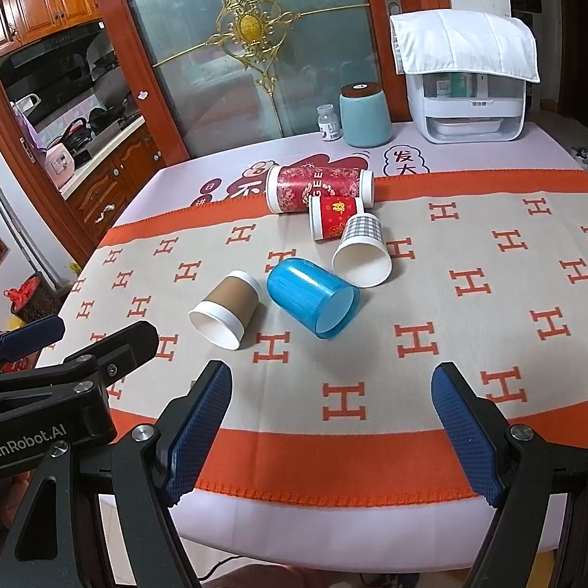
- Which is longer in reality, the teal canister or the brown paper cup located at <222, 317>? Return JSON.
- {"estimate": "teal canister"}
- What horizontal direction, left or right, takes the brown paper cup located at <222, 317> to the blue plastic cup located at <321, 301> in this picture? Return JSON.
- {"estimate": "right"}
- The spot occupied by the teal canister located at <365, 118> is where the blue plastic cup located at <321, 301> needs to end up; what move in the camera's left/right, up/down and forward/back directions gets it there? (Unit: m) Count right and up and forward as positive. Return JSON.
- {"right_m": 0.085, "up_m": 0.386, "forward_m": 0.284}
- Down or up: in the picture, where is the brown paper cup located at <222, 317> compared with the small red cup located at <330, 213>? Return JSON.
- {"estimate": "down"}
